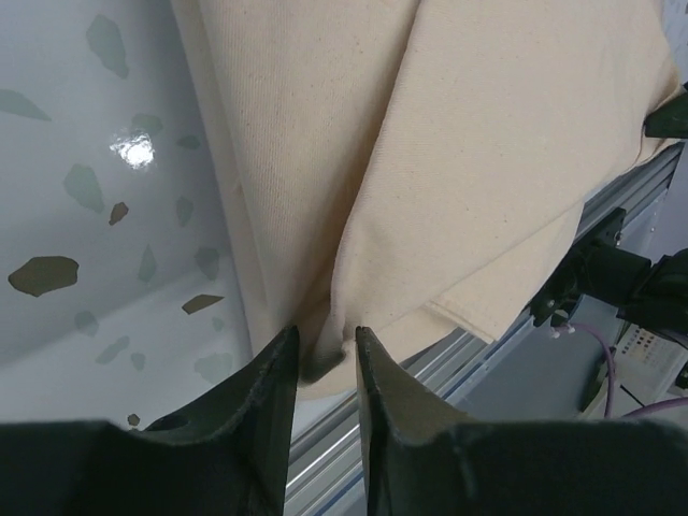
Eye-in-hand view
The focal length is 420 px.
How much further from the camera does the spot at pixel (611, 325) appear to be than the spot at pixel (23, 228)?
63.7 centimeters
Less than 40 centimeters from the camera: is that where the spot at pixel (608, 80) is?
yes
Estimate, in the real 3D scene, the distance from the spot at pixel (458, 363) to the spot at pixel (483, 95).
27.5 centimeters
